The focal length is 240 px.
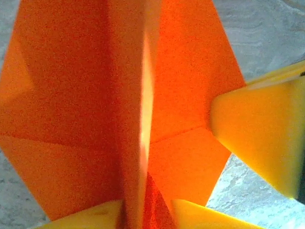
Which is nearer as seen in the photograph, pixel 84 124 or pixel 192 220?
pixel 192 220

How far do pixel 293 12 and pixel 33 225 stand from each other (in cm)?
16.5

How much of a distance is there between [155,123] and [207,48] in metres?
0.04

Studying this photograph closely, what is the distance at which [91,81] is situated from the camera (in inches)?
3.56

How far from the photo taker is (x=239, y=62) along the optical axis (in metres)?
0.12

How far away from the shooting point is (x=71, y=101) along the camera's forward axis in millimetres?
89

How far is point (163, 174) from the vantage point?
4.16 inches

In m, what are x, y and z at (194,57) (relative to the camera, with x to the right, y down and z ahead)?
(0.019, -0.025, 0.106)

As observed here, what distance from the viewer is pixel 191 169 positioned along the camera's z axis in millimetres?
110

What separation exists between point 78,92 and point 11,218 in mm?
56

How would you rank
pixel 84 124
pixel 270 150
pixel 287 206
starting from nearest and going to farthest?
pixel 270 150
pixel 84 124
pixel 287 206

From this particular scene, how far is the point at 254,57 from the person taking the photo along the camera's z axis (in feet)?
0.42

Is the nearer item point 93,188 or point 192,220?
point 192,220

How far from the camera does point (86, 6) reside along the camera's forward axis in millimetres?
87

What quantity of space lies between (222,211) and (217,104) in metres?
0.07

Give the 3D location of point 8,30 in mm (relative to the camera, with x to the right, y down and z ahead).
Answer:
(-49, -29, 80)

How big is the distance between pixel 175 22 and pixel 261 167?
65mm

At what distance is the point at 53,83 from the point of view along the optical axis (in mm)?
86

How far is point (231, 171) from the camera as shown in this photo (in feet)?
0.43

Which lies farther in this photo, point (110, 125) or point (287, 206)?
point (287, 206)

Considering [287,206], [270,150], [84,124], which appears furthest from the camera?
[287,206]

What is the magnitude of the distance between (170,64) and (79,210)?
0.07m

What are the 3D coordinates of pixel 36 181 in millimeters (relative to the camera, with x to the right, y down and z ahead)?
(-45, 26, 88)
